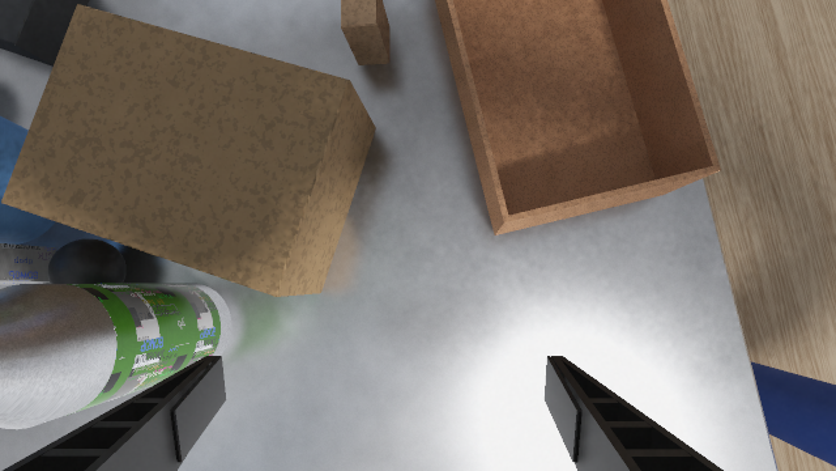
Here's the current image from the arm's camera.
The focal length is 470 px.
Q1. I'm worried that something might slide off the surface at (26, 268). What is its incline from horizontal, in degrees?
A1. roughly 90°

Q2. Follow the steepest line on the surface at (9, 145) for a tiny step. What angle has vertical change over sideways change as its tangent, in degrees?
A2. roughly 85°

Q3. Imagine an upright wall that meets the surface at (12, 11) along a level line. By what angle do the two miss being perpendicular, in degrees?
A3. roughly 0°

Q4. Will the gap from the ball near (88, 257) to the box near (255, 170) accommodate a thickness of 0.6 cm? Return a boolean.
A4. true

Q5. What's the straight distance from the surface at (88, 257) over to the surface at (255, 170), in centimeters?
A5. roughly 14.1 cm

